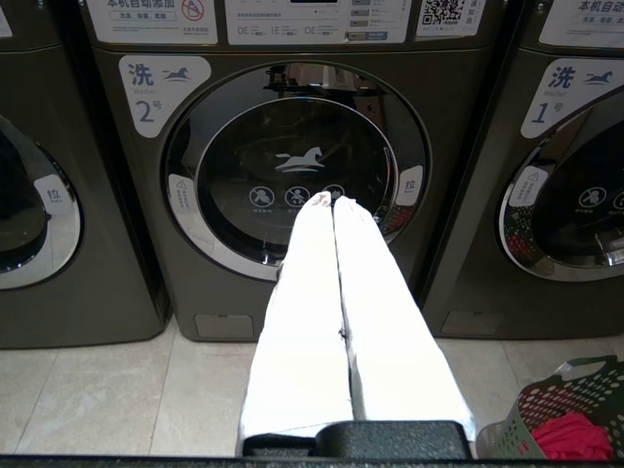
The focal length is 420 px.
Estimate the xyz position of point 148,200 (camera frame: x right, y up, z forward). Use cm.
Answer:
(-34.7, 7.1, 89.5)

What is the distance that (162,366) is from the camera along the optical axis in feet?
3.987

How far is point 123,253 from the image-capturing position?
1.011 metres

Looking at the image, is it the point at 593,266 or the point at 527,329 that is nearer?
the point at 593,266

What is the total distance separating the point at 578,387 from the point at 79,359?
4.245 feet

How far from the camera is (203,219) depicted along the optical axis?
918 mm

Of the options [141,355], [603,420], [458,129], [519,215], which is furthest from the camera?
[141,355]

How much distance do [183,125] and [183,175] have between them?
0.113 meters

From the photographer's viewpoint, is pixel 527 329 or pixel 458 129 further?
pixel 527 329

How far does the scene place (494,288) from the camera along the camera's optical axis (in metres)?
1.145

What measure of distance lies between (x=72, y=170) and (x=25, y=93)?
16.6 centimetres

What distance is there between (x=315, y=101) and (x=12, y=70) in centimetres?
50.4

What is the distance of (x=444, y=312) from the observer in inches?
48.35

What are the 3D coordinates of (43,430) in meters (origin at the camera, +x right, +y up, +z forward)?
(-0.696, -0.511, 1.066)

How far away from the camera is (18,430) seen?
41.86 inches

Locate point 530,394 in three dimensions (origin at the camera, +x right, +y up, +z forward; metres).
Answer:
(0.458, -0.337, 0.908)

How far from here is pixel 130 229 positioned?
3.238ft

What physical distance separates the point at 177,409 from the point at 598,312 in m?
1.210

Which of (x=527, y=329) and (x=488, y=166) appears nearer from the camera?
(x=488, y=166)

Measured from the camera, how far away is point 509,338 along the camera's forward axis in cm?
131.6

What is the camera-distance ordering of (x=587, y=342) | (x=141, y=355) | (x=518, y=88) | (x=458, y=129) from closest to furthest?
(x=518, y=88) → (x=458, y=129) → (x=141, y=355) → (x=587, y=342)

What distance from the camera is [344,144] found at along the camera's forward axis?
33.08 inches

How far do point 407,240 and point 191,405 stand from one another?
72.1cm
